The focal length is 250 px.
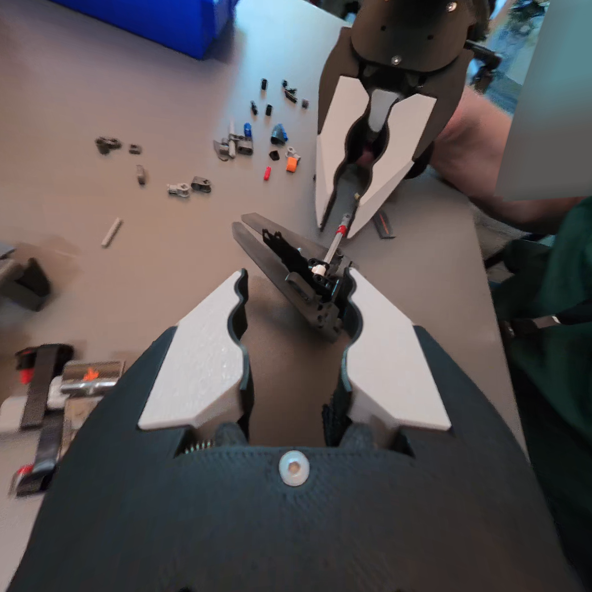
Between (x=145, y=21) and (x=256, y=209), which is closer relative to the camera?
(x=256, y=209)

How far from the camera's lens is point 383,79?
17.5 centimetres

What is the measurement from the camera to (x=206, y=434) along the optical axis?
0.214 feet

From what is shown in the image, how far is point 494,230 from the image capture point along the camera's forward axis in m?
1.65

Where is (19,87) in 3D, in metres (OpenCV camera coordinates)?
(-0.221, -0.167, 0.198)

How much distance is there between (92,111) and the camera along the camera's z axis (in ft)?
0.69

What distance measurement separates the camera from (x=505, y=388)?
0.21 meters

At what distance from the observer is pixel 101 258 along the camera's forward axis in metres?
0.16

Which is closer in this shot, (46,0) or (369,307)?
(369,307)

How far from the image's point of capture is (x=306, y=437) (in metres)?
0.15

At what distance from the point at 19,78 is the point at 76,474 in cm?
31.6

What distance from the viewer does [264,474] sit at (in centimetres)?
4.8

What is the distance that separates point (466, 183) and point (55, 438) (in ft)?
1.34

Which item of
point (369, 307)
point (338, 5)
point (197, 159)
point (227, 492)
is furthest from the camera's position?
point (338, 5)

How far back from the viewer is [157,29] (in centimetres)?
25.8

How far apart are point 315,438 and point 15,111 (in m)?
0.32

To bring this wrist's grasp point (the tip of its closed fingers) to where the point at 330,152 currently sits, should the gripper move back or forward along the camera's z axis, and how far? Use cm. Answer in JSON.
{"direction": "forward", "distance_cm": 2.3}

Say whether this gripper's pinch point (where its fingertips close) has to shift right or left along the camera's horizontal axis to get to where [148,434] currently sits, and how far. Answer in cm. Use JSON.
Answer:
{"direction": "left", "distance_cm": 3.5}

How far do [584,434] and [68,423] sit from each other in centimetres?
32.1

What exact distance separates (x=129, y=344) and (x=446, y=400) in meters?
0.16

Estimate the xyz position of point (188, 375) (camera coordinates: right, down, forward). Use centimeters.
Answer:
(-3.2, 2.3, 7.3)

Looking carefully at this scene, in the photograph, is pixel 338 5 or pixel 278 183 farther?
pixel 338 5

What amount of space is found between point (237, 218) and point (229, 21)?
1.099 feet

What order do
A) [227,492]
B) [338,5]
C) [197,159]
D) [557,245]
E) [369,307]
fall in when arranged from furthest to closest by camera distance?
[338,5] → [557,245] → [197,159] → [369,307] → [227,492]

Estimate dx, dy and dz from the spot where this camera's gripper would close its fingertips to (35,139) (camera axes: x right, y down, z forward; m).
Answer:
(-0.193, -0.100, 0.032)

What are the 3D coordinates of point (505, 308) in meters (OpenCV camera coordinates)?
(0.221, 0.013, 0.261)

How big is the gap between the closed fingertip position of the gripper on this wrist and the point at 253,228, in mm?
63
